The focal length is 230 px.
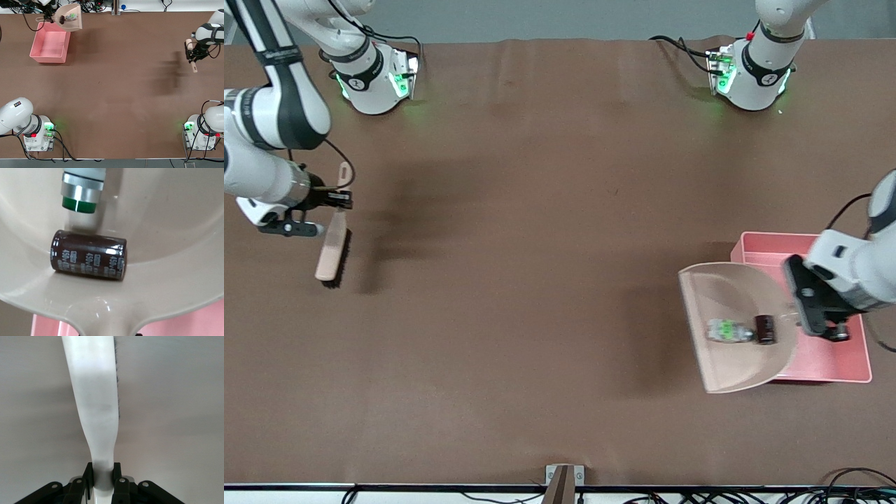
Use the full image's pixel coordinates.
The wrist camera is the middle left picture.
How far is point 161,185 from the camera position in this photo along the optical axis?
15.8cm

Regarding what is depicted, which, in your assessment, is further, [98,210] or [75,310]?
[98,210]

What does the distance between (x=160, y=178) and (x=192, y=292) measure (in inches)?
3.16

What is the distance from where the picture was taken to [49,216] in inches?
6.73

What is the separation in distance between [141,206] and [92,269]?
0.188 feet

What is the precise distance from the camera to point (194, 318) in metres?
0.372

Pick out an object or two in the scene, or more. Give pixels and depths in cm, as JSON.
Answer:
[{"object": "dark maroon capacitor", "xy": [89, 261], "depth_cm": 15.7}]

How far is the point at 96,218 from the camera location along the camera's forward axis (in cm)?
17.0

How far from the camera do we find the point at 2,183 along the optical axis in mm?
166

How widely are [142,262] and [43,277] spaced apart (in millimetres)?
72

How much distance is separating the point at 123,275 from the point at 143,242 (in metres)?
0.029

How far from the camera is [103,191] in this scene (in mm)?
164

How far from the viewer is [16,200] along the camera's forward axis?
0.553 feet

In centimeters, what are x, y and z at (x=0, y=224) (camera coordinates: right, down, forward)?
(-7.8, -1.9, 16.5)

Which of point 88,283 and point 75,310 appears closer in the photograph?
point 75,310

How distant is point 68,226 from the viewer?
0.172m

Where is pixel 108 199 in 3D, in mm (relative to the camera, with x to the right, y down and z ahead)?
(-2, -37, 166)
